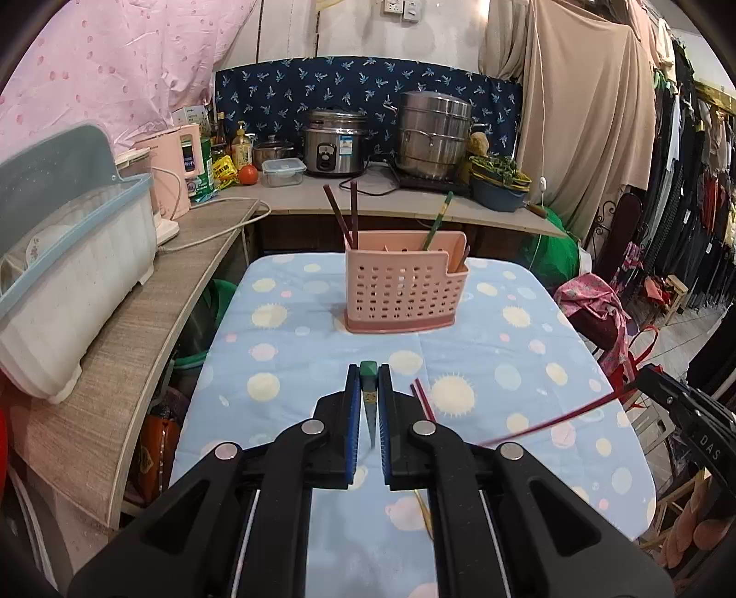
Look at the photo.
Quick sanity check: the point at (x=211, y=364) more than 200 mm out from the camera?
Yes.
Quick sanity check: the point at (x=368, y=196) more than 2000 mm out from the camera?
No.
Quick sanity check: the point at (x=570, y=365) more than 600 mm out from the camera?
No.
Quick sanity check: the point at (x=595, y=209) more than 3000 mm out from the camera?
No.
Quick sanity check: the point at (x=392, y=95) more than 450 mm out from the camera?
Yes.
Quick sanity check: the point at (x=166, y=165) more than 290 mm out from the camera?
Yes.
